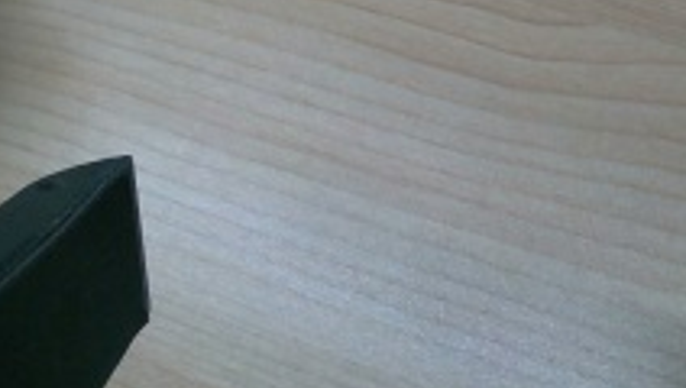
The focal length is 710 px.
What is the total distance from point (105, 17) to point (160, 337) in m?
0.09

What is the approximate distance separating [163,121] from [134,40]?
0.087 ft

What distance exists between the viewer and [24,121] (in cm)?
17.2

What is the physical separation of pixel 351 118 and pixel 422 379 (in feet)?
0.19

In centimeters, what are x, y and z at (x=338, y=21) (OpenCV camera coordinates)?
(-0.1, -4.2, 16.7)

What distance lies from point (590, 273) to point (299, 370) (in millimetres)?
58

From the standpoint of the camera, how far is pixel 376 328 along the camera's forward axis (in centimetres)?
13.6

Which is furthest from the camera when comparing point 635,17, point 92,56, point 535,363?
point 92,56

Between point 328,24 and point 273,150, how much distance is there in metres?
0.04

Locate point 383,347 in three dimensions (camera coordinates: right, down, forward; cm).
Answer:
(0.8, 2.8, 13.4)

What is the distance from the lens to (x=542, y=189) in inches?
5.53

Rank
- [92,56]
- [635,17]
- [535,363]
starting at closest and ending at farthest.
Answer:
[535,363] < [635,17] < [92,56]

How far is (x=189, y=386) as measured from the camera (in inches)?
5.45

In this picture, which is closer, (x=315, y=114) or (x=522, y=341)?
(x=522, y=341)

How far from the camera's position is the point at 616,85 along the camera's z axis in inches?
5.75

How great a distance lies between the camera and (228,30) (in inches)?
6.77

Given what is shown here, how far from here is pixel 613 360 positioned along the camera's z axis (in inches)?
4.92

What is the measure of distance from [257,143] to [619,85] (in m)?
0.08

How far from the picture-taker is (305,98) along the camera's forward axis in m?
0.16

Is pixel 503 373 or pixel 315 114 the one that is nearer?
pixel 503 373

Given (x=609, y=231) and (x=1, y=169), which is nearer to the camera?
(x=609, y=231)

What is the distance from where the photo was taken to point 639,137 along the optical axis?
14.0 centimetres

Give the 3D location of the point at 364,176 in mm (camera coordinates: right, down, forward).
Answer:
(5, -4, 149)
